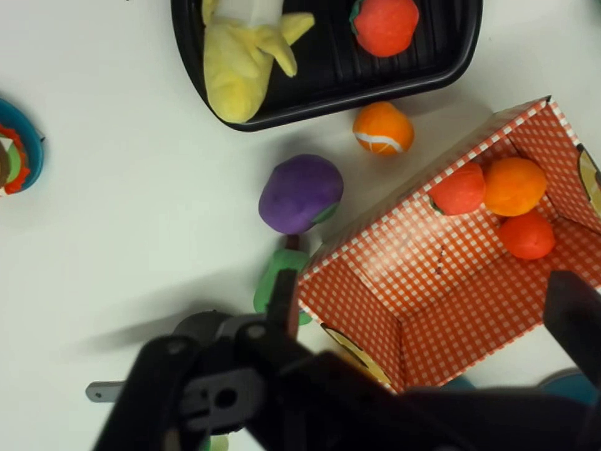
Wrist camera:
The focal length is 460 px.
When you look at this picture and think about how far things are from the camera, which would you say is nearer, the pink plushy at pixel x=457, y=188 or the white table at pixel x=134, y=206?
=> The pink plushy
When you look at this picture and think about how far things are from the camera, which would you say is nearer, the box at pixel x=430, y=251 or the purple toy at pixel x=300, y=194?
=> The purple toy
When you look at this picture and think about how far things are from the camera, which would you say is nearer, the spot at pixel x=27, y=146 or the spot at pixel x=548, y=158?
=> The spot at pixel x=548, y=158
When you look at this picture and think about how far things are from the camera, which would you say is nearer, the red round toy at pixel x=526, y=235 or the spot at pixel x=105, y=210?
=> The red round toy at pixel x=526, y=235
